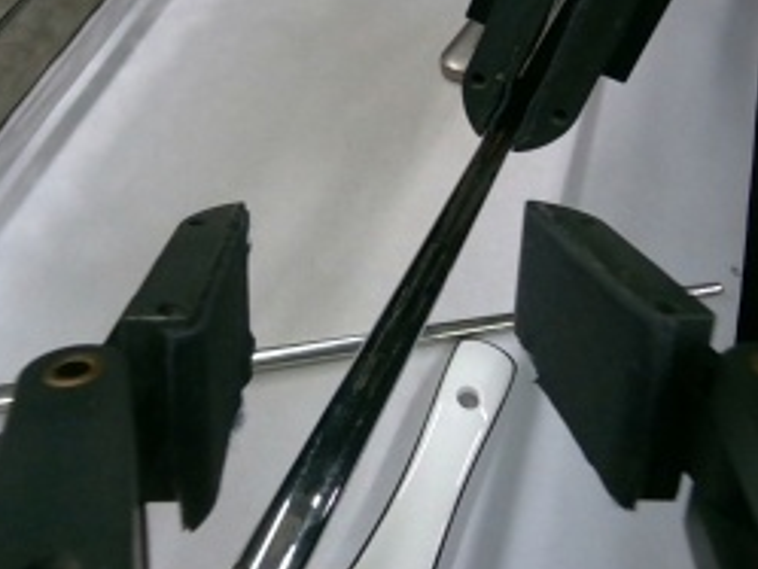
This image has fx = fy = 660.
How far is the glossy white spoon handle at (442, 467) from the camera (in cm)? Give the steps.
True span: about 1.4 cm
Edge pixels: (412, 453), (467, 479)
Apparent span = sqrt((467 - 412)^2 + (479 - 453)^2) = 61 px
Depth = focal length * true span / apparent span = 660 * 1.4 / 61 = 15.1 cm
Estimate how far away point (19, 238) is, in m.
0.21
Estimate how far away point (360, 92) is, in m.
0.24
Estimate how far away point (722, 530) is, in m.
0.06
